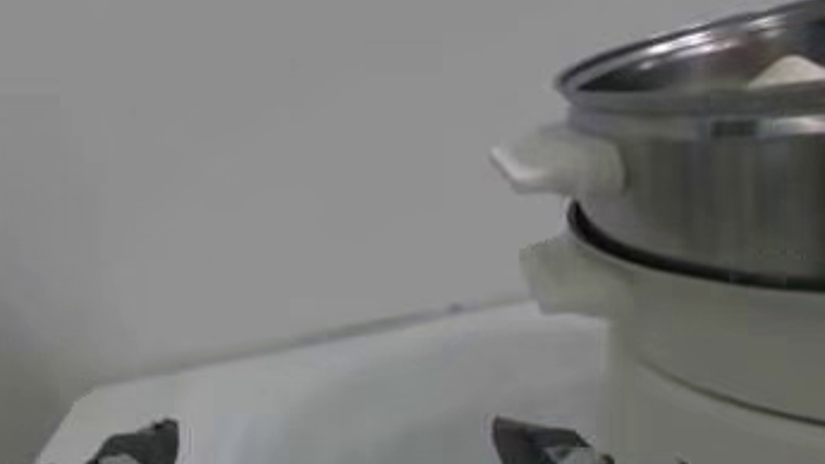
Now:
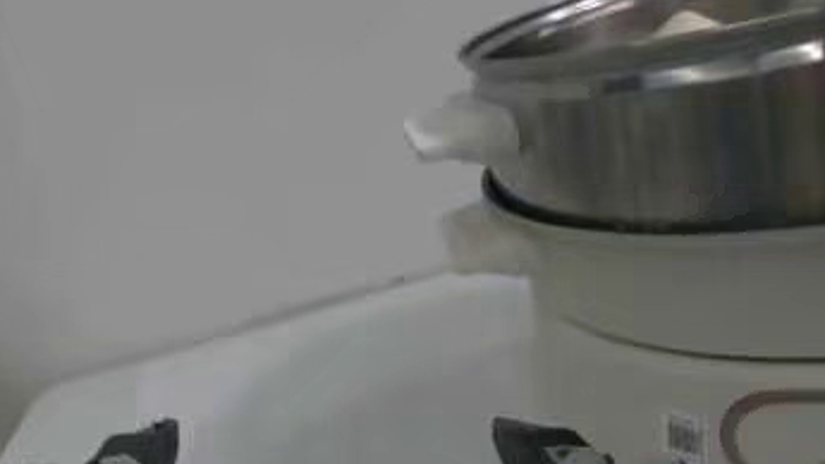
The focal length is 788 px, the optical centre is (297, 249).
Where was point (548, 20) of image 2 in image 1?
[650, 53]
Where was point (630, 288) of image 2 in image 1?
[730, 342]
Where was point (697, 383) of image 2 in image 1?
[800, 450]
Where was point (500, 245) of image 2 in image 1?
[587, 283]
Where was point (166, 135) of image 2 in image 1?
[230, 145]
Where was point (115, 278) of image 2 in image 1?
[167, 286]
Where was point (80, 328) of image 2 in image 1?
[127, 333]
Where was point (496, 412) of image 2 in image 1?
hidden
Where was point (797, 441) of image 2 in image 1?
out of view
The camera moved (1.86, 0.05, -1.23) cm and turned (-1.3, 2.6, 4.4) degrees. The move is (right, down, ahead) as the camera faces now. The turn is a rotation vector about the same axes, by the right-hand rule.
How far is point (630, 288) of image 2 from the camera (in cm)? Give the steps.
Same point in image 1: (730, 342)
Lens distortion: small
Without the rotation = (730, 342) rotated by (1.3, -2.6, -4.4) degrees = (689, 291)
Parallax in x = 689 - 630 = 59 px
Pixels from centre = 689 - 297 = 392 px
Depth = (focal length * move right - pixels from centre * move ahead) / parallax = (788 * 1.86 - 392 * (-1.23)) / 59 = (1465.68 - (-482.16)) / 59 = 1947.84 / 59 = 33.0 cm
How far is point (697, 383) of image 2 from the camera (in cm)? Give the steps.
Same point in image 1: (800, 450)
Lens distortion: small
Without the rotation = (800, 450) rotated by (1.3, -2.6, -4.4) degrees = (761, 389)
Parallax in x = 761 - 697 = 64 px
Pixels from centre = 761 - 297 = 464 px
Depth = (focal length * move right - pixels from centre * move ahead) / parallax = (788 * 1.86 - 464 * (-1.23)) / 64 = (1465.68 - (-570.72)) / 64 = 2036.4 / 64 = 31.8 cm
